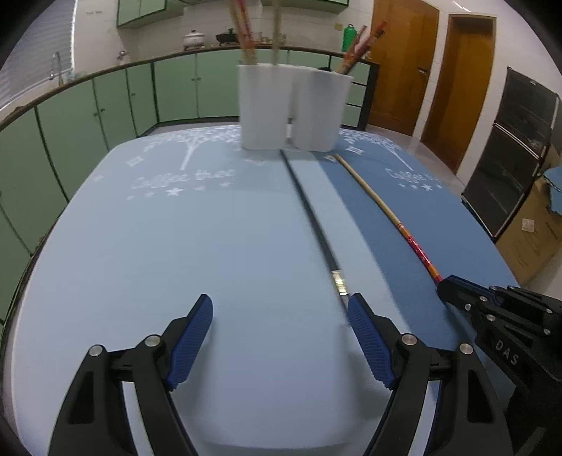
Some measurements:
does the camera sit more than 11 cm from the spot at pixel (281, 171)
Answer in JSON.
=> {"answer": true}
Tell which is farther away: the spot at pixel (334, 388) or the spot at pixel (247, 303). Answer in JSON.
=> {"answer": "spot at pixel (247, 303)"}
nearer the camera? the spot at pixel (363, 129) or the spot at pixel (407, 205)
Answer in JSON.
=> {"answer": "spot at pixel (407, 205)"}
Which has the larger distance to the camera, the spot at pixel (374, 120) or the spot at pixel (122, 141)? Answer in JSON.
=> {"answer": "spot at pixel (374, 120)"}
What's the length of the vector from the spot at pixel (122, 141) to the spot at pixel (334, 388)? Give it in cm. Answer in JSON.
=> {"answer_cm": 194.6}
